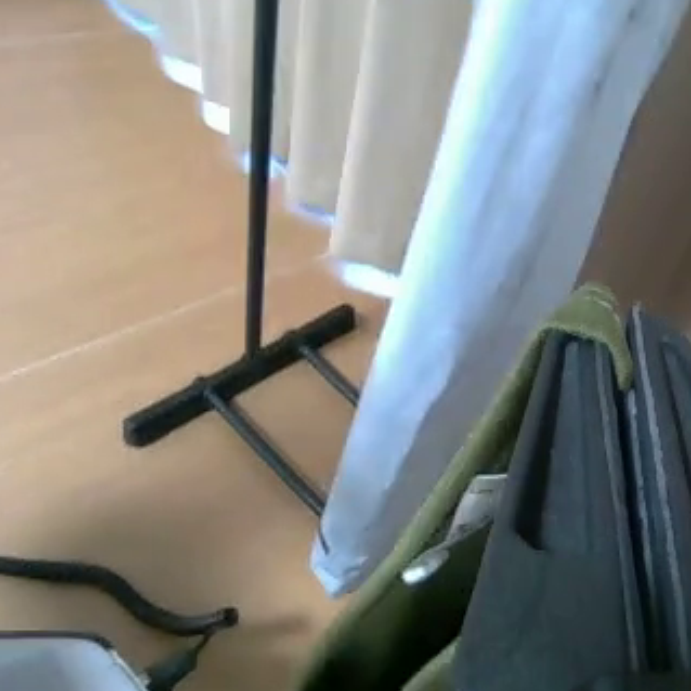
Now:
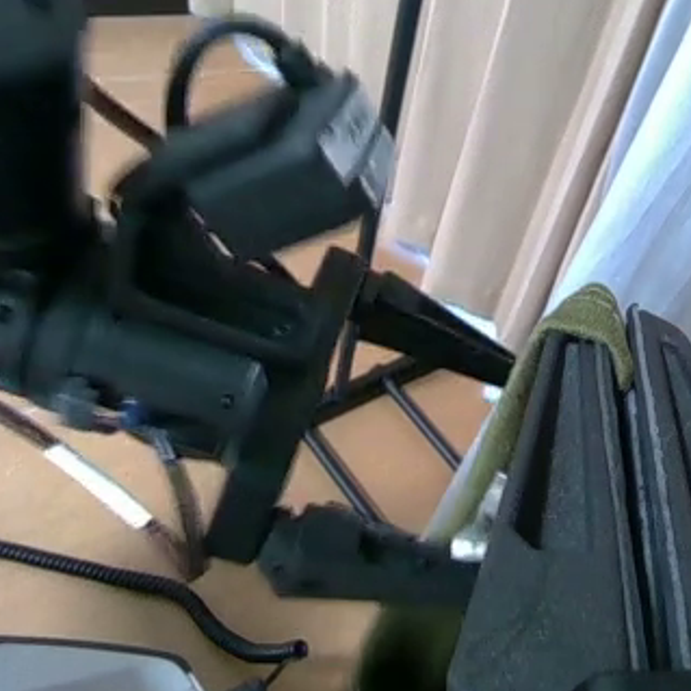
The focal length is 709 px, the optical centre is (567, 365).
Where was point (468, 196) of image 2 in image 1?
[364, 150]
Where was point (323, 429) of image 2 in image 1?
[240, 400]
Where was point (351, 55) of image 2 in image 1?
[227, 8]
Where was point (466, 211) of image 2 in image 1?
[364, 166]
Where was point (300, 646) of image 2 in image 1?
[229, 613]
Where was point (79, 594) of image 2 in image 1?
out of view
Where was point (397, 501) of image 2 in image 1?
[321, 465]
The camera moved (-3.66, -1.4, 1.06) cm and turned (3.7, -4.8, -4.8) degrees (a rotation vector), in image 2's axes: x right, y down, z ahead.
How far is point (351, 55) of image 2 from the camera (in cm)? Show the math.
Same point in image 1: (227, 8)
Lens distortion: too large to triangulate
Estimated depth ~ 107.7 cm
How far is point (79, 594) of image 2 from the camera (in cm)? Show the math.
Same point in image 1: out of view, so can't triangulate
Estimated depth ~ 81.8 cm
